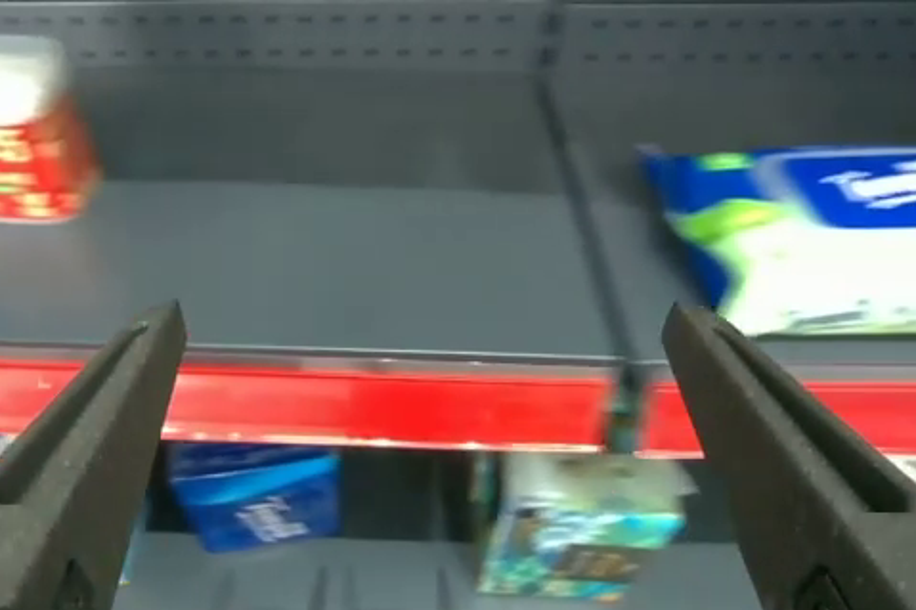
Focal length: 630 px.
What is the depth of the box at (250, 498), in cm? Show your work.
Actual size ~ 14.9 cm
Opposite edges: (178, 498), (337, 498)
Size in pixels = 337 - 178 = 159 px
Distance = focal length * actual size / size in pixels = 630 * 14.9 / 159 = 59.0 cm
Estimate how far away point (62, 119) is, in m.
0.339
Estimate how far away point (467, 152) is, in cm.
41.6
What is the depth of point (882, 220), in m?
0.294
